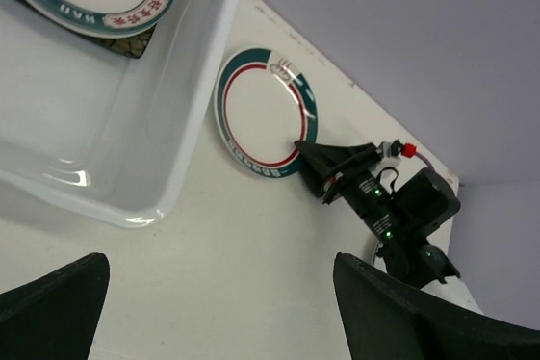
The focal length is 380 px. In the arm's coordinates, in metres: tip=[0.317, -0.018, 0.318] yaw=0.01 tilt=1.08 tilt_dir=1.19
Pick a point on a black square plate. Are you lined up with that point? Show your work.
Black square plate: at (128, 47)
Going straight down, the gripper lands at: (62, 249)
Gap right in the picture ≈ 0.057 m
Gap up in the picture ≈ 0.228 m
Picture right, in the arm's axes = (cos(yaw), sin(yaw)) = (cos(0.01), sin(0.01)) = (1.000, 0.010)
Picture up, in the arm's axes = (-sin(yaw), cos(yaw)) = (-0.010, 1.000)
Move = gap right × picture right + gap up × picture up = 0.057 × (1.000, 0.010) + 0.228 × (-0.010, 1.000) = (0.055, 0.229) m
New position = tip + move = (0.317, -0.018) + (0.055, 0.229) = (0.372, 0.211) m
Length of the move = √(0.055² + 0.229²) = 0.236 m
Lined up (within 0.02 m)? 0.236 ≥ 0.02, so no
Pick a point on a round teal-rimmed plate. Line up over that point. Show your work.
Round teal-rimmed plate: at (108, 6)
Going straight down, the gripper lands at: (62, 249)
Gap right in the picture ≈ 0.029 m
Gap up in the picture ≈ 0.259 m
Picture right, in the arm's axes = (cos(yaw), sin(yaw)) = (cos(0.01), sin(0.01)) = (1.000, 0.010)
Picture up, in the arm's axes = (-sin(yaw), cos(yaw)) = (-0.010, 1.000)
Move = gap right × picture right + gap up × picture up = 0.029 × (1.000, 0.010) + 0.259 × (-0.010, 1.000) = (0.026, 0.259) m
New position = tip + move = (0.317, -0.018) + (0.026, 0.259) = (0.343, 0.241) m
Length of the move = √(0.026² + 0.259²) = 0.260 m
Lined up to begin with (within 0.02 m)? 0.260 ≥ 0.02, so no
